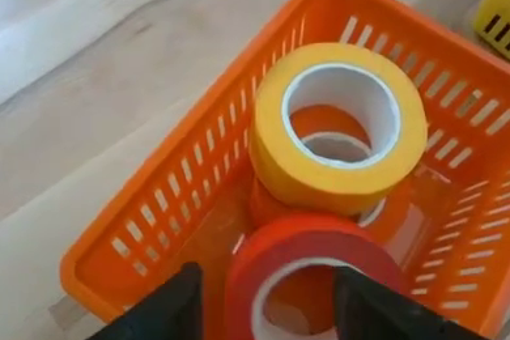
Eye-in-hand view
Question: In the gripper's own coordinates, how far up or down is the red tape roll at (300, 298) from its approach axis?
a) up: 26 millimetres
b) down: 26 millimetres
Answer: b) down: 26 millimetres

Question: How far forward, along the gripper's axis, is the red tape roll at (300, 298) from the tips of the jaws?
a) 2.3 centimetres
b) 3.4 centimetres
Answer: b) 3.4 centimetres

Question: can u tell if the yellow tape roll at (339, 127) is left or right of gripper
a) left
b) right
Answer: b) right

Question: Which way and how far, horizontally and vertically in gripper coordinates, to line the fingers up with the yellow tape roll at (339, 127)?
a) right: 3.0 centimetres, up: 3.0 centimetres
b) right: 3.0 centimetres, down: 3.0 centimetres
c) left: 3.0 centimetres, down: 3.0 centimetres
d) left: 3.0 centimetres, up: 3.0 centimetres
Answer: a) right: 3.0 centimetres, up: 3.0 centimetres

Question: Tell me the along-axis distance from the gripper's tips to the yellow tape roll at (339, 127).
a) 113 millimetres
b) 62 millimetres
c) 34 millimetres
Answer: b) 62 millimetres

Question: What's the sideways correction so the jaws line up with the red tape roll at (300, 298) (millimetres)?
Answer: Right: 14 millimetres.

